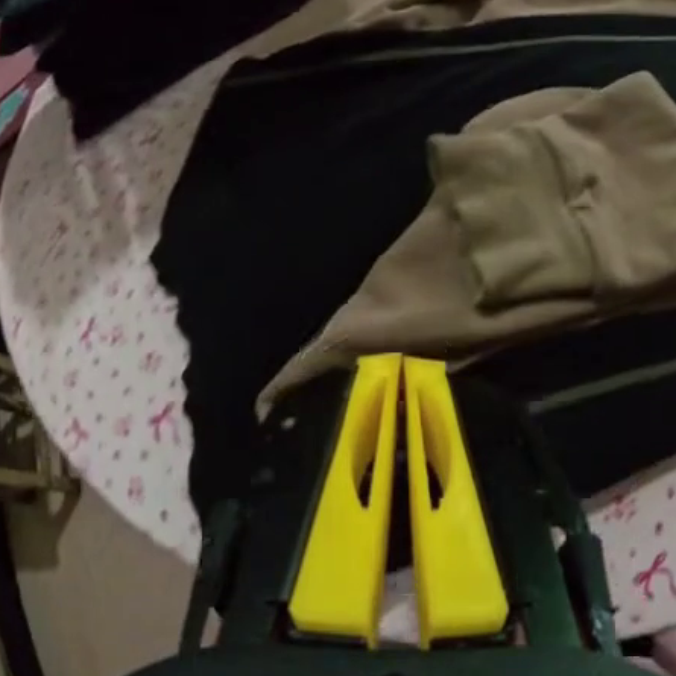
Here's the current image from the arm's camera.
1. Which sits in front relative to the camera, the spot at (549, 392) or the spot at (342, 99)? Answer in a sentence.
Between the spot at (549, 392) and the spot at (342, 99), the lens is nearest to the spot at (549, 392).
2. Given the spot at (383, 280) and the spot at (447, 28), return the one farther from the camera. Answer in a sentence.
Comparing the spot at (447, 28) and the spot at (383, 280), the more distant object is the spot at (447, 28).
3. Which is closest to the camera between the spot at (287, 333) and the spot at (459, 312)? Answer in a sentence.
Between the spot at (287, 333) and the spot at (459, 312), the one more in the foreground is the spot at (459, 312).
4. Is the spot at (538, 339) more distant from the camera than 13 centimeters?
yep
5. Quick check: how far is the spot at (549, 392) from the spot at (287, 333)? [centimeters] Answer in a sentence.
Between the spot at (549, 392) and the spot at (287, 333), the distance is 17.1 centimeters.
